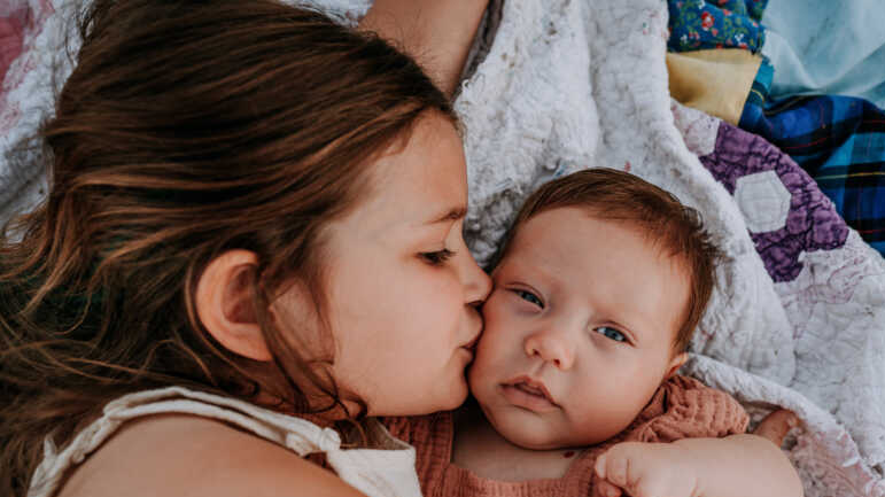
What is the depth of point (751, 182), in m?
0.674
